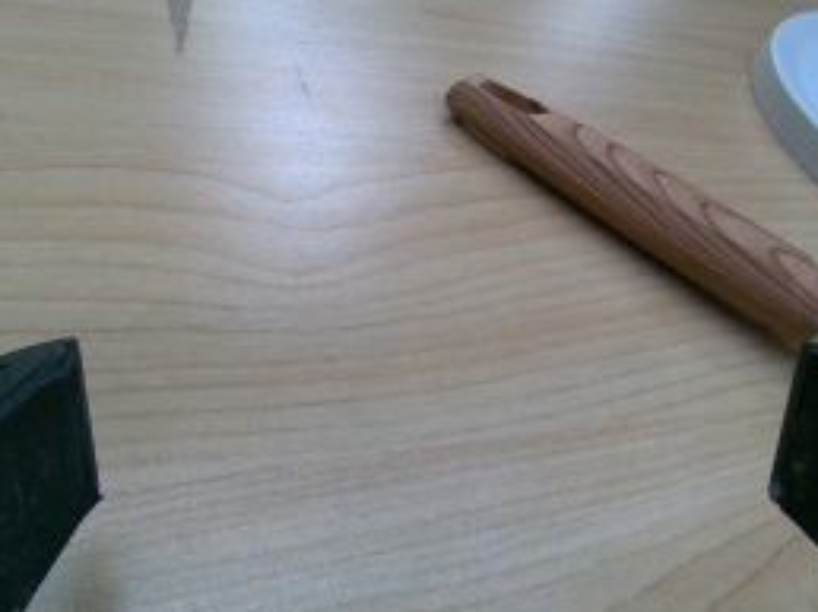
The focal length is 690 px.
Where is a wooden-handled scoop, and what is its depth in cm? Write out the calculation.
Position in the image: (695, 233)
Edges: (631, 239), (672, 175)
Apparent size = √((672 - 631)² + (239 - 175)²) = 76 px
Actual size ≈ 1.9 cm
Distance = focal length × actual size / apparent size = 690 × 1.9 / 76 = 17.2 cm
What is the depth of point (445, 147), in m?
0.20
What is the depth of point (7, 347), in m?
0.13
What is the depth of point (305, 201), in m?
0.17
